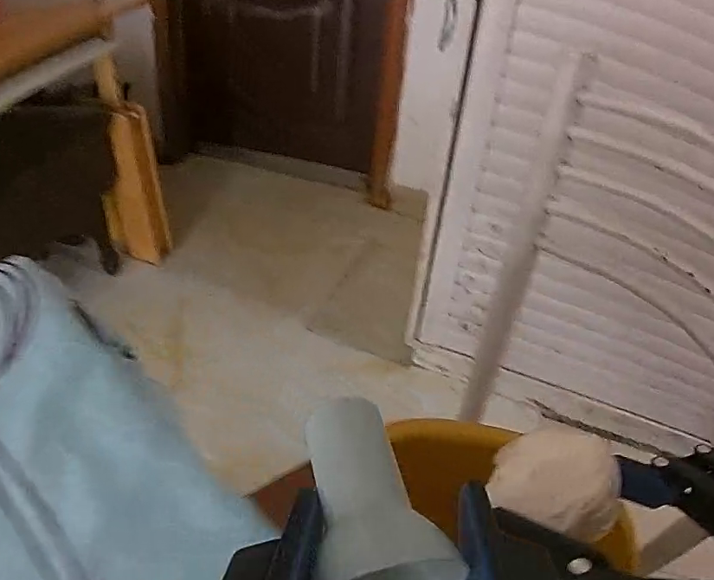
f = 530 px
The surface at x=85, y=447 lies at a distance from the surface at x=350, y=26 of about 151 cm.
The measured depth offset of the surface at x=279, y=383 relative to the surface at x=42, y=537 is 100 cm.
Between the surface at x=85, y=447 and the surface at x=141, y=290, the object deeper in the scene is the surface at x=141, y=290.
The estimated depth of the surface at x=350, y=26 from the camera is 144 cm.
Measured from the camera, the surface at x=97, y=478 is 18 cm away.
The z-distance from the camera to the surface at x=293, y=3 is 146 cm.
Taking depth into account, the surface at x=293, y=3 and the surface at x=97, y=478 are 160 cm apart.
